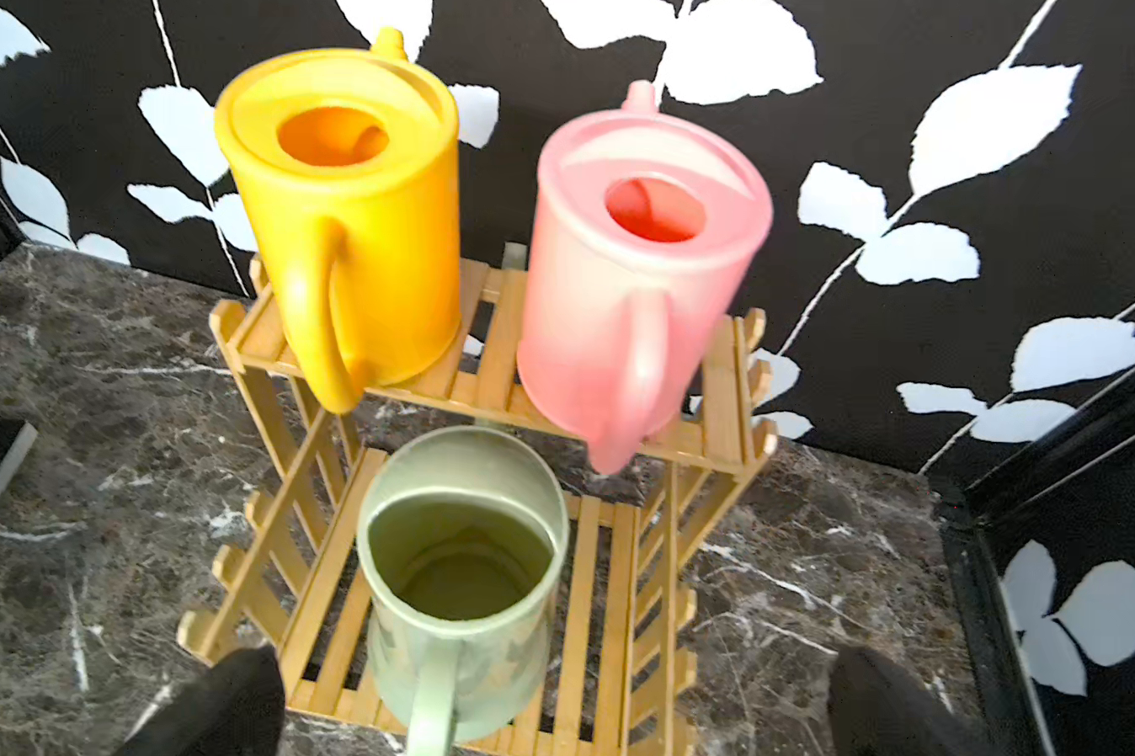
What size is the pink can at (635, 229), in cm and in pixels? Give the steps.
Physical span ≈ 14.3 cm
Opposite edges: (544, 414), (689, 122)
Span in the image = √((689 − 544)² + (414 − 122)²) = 326 px
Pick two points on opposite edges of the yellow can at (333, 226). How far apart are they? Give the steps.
Physical span ≈ 8.4 cm
Opposite edges: (259, 252), (457, 184)
Span in the image = √((457 − 259)² + (252 − 184)²) = 209 px
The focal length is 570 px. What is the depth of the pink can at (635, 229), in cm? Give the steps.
Distance from the camera = focal length × physical span / span in the image = 570 × 14.3 / 326 = 25.0 cm
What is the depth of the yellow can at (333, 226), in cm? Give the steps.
Distance from the camera = focal length × physical span / span in the image = 570 × 8.4 / 209 = 22.9 cm
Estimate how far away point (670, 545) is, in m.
0.39
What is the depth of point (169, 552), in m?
0.50
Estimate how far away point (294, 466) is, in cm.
40.3
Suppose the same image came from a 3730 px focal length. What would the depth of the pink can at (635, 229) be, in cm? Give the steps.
Distance from the camera = focal length × physical span / span in the image = 3730 × 14.3 / 326 = 163.6 cm
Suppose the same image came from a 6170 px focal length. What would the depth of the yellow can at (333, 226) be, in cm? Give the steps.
Distance from the camera = focal length × physical span / span in the image = 6170 × 8.4 / 209 = 248.0 cm
